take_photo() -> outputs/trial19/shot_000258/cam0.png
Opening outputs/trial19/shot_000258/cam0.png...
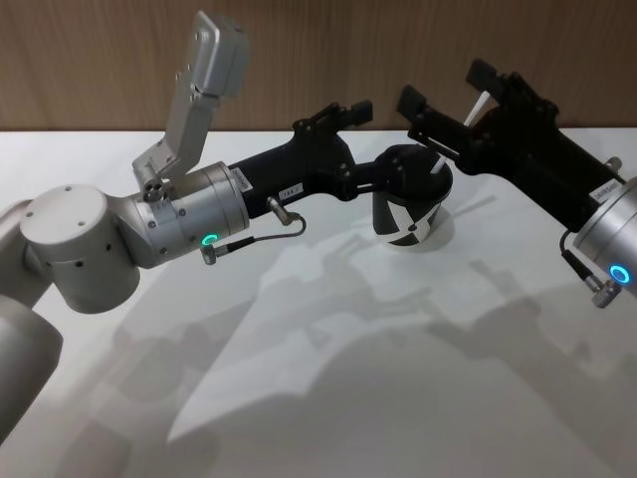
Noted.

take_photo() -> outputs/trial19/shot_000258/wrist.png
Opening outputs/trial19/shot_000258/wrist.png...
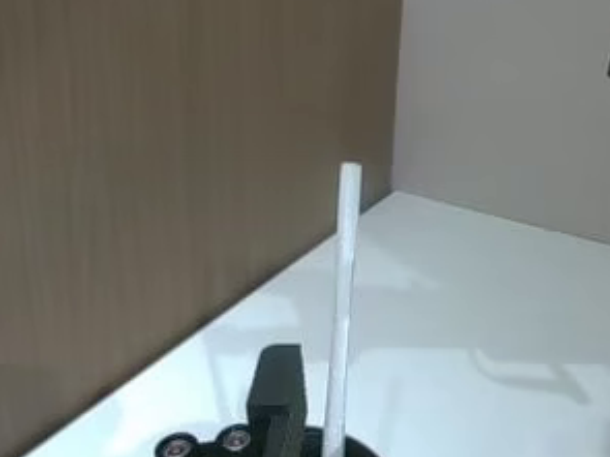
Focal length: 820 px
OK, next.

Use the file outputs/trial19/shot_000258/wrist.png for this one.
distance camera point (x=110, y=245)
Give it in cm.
48.0 centimeters
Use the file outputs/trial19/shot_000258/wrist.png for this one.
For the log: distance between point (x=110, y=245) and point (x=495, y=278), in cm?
31.5 centimeters
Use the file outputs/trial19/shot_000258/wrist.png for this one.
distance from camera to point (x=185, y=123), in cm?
50.7 centimeters
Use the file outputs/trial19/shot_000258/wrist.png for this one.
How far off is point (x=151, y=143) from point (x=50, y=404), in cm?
15.4 centimeters
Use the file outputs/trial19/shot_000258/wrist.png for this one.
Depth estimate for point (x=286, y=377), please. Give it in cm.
17.2 centimeters
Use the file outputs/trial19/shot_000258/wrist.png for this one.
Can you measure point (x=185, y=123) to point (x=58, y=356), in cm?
15.0 centimeters
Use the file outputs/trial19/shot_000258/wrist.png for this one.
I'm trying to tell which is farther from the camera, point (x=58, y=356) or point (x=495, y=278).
Point (x=495, y=278)
